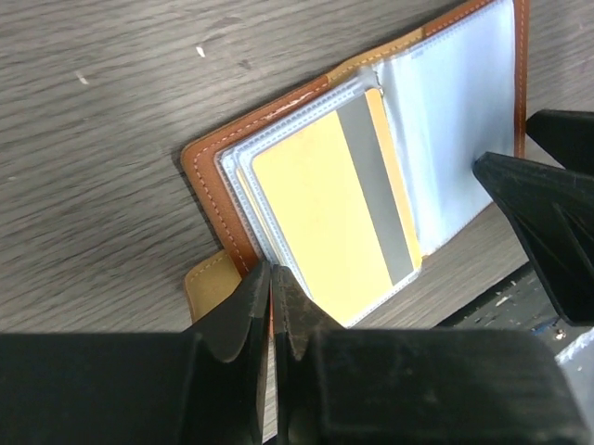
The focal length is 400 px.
<question>Find out if the point at (451,85) is farther than 0.1 m from the camera</question>
<answer>Yes</answer>
<question>What's the depth of the point at (198,68) in this frame?</question>
<answer>0.120 m</answer>
<question>What's the distance to the point at (477,194) from the camera position?</question>
<answer>0.204 m</answer>
<question>camera to the point at (207,214) distance pls</question>
<answer>0.132 m</answer>
<question>Can you tell if the point at (421,197) is closer to the camera than the point at (95,234)?</question>
<answer>No</answer>
<question>What distance separates the point at (459,72) from the camera?</question>
<answer>0.168 m</answer>
<question>Measure the straight-line distance from the point at (477,194) to the point at (459,72).</question>
<answer>0.064 m</answer>
